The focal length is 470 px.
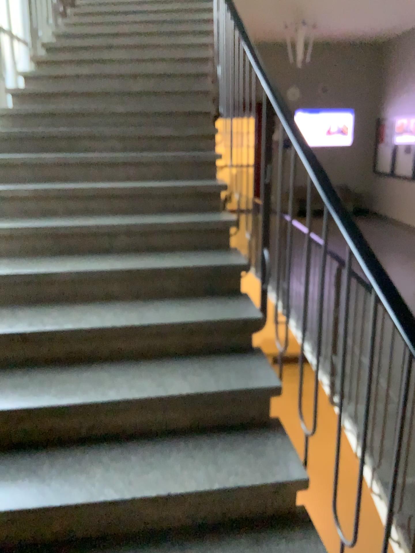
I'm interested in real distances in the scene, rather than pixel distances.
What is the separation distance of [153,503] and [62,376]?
2.03ft

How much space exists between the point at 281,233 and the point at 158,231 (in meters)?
0.87

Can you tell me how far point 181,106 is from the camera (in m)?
3.58

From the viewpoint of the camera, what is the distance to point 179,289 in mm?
2221

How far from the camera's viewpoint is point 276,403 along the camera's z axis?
1.78 meters

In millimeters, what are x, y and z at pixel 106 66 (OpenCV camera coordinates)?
(-872, -1763, 4074)

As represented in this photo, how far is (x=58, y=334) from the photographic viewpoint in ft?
6.24

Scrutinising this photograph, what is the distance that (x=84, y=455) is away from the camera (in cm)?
160

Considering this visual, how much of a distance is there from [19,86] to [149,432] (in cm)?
310

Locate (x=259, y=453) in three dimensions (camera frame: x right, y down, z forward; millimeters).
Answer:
(179, 623, 1598)

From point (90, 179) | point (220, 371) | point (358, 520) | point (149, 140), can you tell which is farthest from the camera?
point (149, 140)

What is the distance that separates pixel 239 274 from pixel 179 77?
236cm

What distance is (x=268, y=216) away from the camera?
185 cm

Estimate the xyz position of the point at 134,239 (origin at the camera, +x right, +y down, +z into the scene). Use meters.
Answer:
(-0.38, -0.16, 2.43)

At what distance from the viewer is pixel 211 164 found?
3062 millimetres

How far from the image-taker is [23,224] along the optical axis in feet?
8.14

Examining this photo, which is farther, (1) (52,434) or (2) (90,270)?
(2) (90,270)

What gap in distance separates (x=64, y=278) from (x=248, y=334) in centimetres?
89

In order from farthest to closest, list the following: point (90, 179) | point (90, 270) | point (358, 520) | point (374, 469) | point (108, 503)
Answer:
point (90, 179)
point (90, 270)
point (374, 469)
point (108, 503)
point (358, 520)

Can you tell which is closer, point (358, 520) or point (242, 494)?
point (358, 520)

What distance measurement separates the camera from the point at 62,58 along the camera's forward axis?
4.14 m

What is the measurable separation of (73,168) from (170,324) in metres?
1.47

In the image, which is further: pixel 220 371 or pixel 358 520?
pixel 220 371
